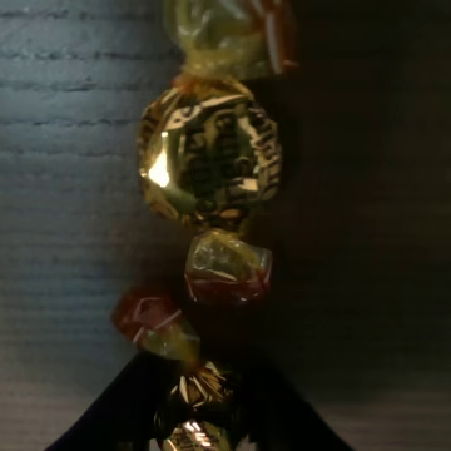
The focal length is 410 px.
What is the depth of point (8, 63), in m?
0.068
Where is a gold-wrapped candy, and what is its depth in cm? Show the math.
Location: (231, 33)
Edge pixels: (174, 40), (293, 40)
Span in the image = 293 − 174 = 119 px
Actual span ≈ 1.7 cm
Distance from the camera = focal length × actual span ÷ span in the image = 410 × 1.7 ÷ 119 = 5.9 cm
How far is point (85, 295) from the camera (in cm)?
8.7
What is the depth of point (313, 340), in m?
0.092
